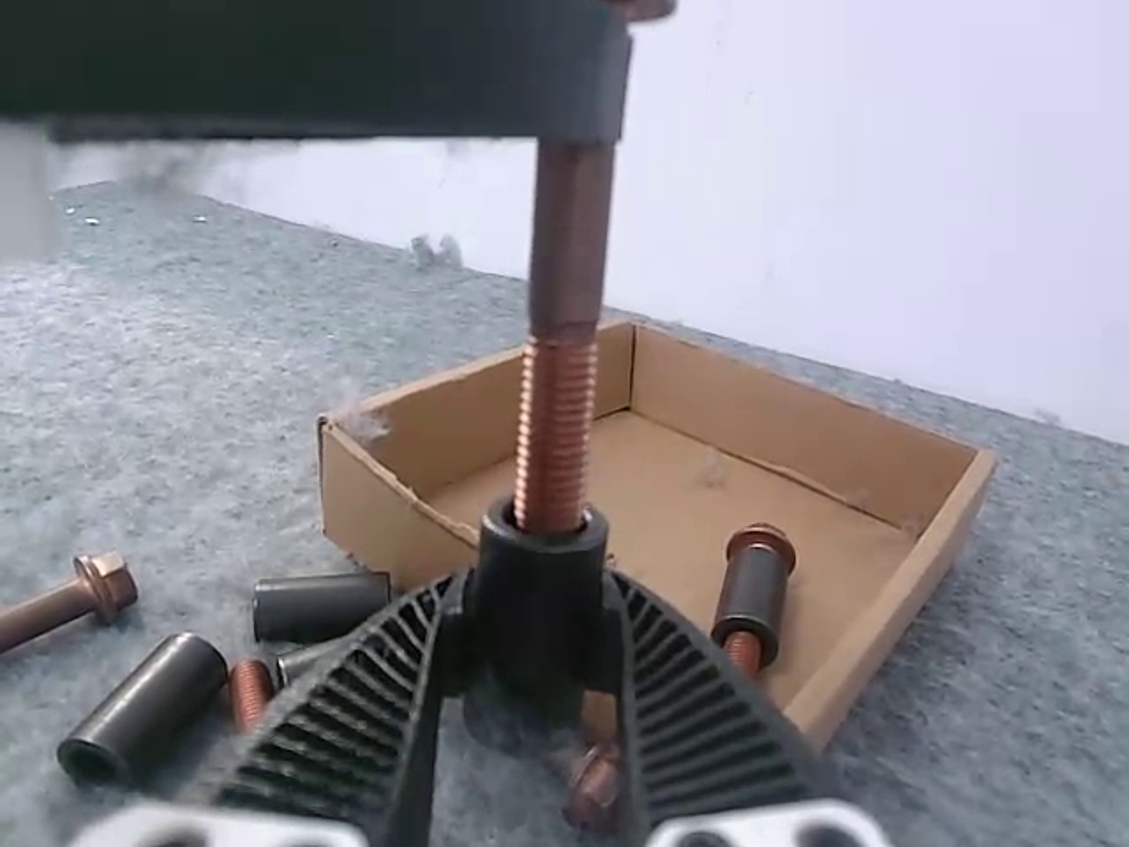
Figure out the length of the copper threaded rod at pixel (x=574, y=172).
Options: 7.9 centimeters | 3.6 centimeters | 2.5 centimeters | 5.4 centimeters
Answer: 5.4 centimeters
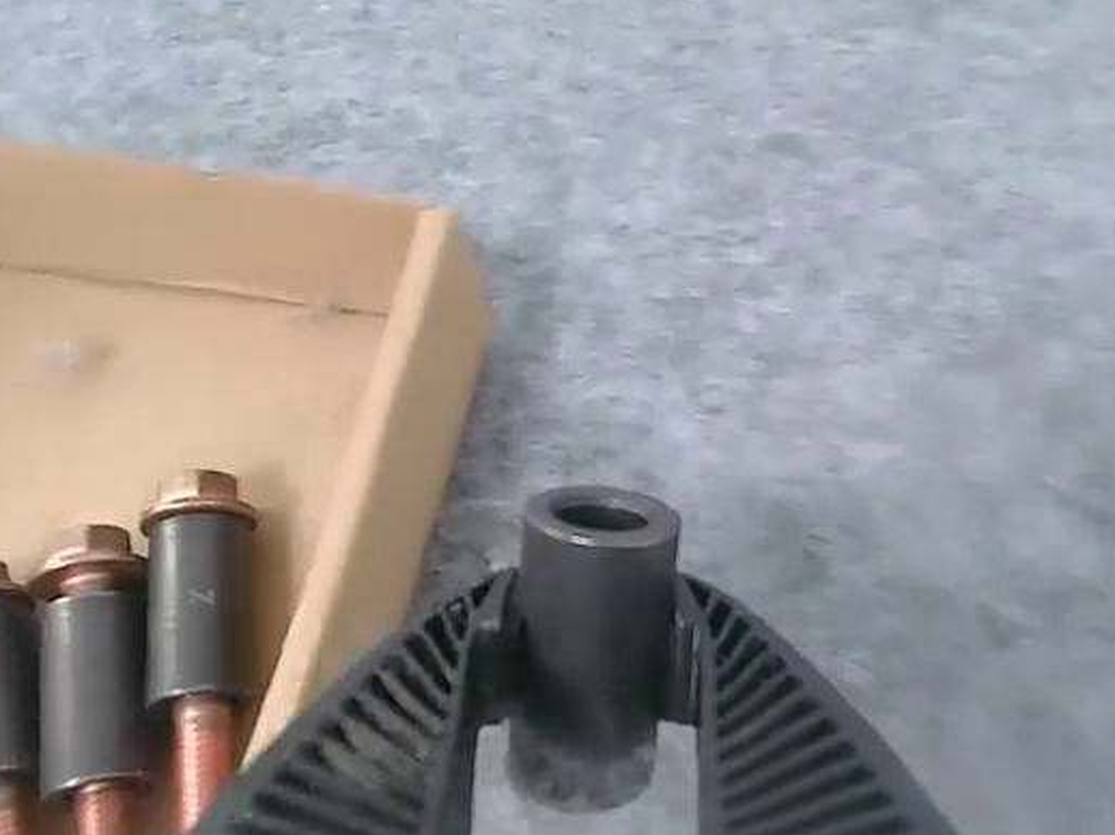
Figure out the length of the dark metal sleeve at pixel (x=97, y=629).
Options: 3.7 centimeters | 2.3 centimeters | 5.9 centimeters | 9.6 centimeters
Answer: 3.7 centimeters
